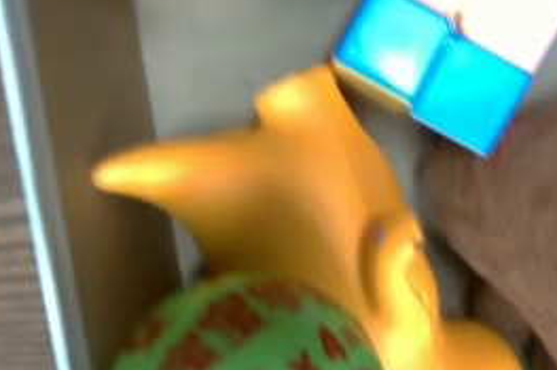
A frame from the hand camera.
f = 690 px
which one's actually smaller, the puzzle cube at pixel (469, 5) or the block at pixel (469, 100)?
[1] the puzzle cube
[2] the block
[2]
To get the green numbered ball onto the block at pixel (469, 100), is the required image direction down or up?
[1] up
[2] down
[1]
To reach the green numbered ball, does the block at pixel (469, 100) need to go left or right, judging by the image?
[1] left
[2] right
[1]
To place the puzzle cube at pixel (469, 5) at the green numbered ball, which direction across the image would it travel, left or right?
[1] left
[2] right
[1]
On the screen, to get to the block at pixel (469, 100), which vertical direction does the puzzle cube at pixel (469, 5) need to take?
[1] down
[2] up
[1]
